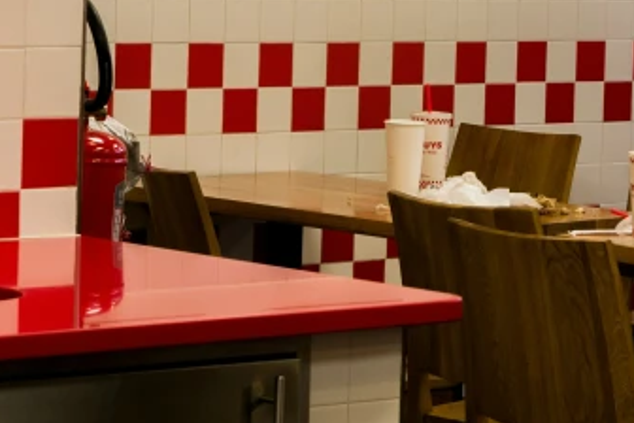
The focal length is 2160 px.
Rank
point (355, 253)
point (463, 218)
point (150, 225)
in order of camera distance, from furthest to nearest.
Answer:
1. point (355, 253)
2. point (150, 225)
3. point (463, 218)

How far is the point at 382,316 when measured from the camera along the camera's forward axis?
3044 mm

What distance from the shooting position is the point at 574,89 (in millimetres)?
6366

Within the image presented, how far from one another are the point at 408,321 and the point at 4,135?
2.67ft

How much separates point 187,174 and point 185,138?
0.93 metres

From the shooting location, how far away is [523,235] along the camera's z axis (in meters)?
3.76

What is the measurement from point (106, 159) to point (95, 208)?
0.09 metres

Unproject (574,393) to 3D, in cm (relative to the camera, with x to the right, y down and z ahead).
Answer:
(44, 31, 372)

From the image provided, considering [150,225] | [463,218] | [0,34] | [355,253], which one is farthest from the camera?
[355,253]

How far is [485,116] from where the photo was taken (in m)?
6.20

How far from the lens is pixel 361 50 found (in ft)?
19.4

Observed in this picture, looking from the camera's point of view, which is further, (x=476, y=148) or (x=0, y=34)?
(x=476, y=148)

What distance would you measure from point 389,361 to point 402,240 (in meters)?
1.00

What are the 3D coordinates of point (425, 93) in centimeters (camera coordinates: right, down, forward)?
(28, -30, 558)

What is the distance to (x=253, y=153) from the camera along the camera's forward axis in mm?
5791

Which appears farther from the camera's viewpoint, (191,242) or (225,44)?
(225,44)

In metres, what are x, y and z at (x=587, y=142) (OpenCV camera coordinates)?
(0.81, -0.21, 6.42)

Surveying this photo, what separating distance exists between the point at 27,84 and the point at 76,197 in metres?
0.22

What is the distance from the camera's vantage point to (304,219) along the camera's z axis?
5.01m

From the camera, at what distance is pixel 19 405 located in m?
2.74

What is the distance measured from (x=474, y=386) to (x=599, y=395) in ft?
1.04

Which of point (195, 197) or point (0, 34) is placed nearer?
point (0, 34)

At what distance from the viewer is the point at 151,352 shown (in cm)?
284
